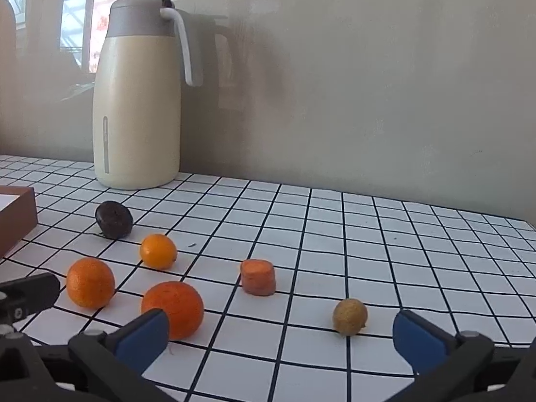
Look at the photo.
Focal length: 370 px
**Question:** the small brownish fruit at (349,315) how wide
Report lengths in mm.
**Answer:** 26

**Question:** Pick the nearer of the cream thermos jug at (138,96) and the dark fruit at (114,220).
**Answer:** dark fruit

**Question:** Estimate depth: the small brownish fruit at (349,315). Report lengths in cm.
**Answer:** 25.1

